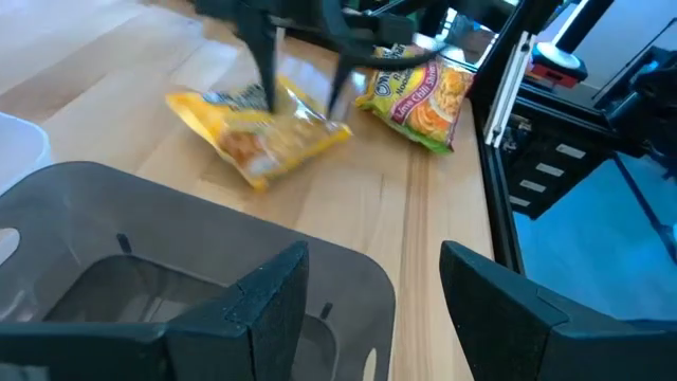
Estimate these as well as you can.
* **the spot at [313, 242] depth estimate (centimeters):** 19.2
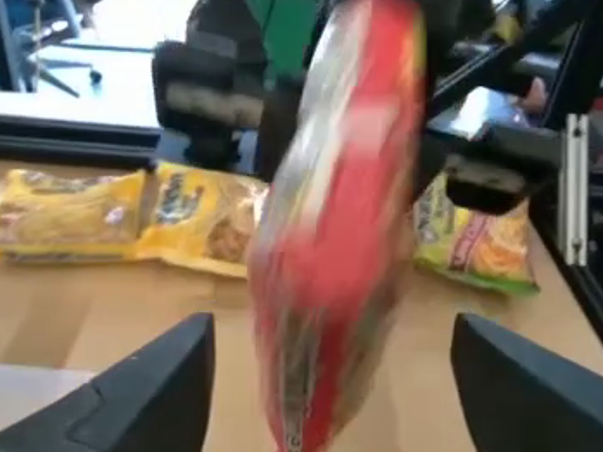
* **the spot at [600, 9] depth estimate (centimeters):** 53.1
